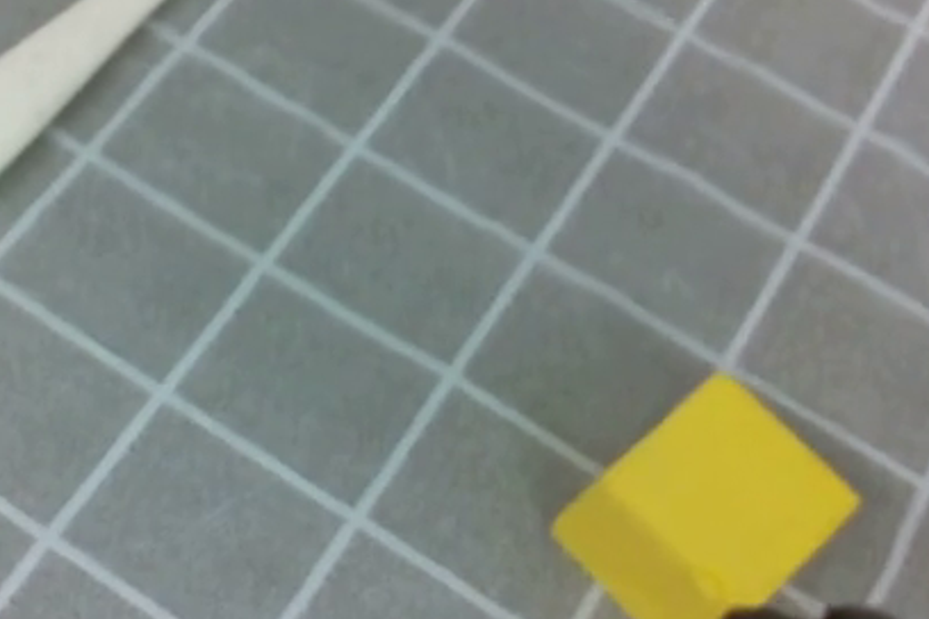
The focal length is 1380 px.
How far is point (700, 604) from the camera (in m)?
0.244
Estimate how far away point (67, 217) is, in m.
0.294
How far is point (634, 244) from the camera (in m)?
0.306
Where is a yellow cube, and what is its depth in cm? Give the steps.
Pixel: (709, 515)
Edge pixels: (617, 602), (791, 435)
Size in pixels = sqrt((791 - 617)^2 + (602 - 435)^2) = 241 px
Physical size: about 4.6 cm
Distance from the camera = focal length * physical size / size in pixels = 1380 * 4.6 / 241 = 26.3 cm
